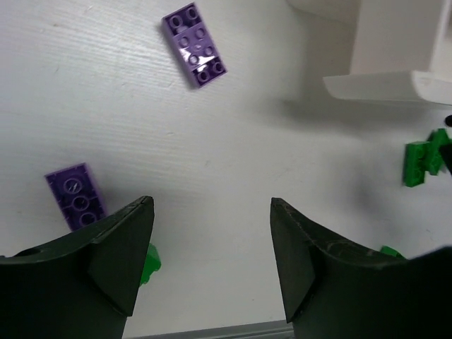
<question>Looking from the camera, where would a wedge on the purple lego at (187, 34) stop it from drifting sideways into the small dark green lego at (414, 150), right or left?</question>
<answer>Right.</answer>
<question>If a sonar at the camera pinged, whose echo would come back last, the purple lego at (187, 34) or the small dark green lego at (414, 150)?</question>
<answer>The small dark green lego.</answer>
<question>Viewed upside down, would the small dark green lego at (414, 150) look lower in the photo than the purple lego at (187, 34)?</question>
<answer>No.</answer>
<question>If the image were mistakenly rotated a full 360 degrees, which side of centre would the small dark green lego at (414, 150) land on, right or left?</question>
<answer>Right.</answer>
